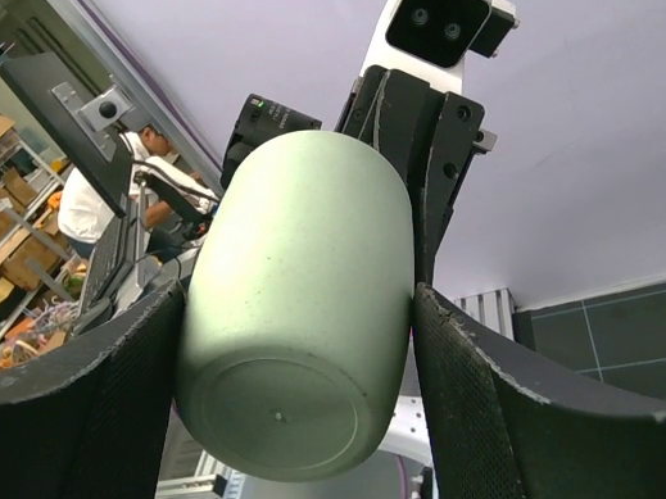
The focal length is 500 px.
Prompt: camera to the spot at pixel [298, 384] distance pls
Response: Depth: 117 mm.

Prompt: Pick the nearer of the spot at pixel [443, 414] and the spot at pixel [58, 78].
Response: Closer: the spot at pixel [443, 414]

Prompt: Tell me how much more distant the spot at pixel [385, 412] is than the spot at pixel [639, 490].
Response: It's 67 mm farther away.

Prompt: The spot at pixel [439, 31] — depth?
Response: That's 252 mm.

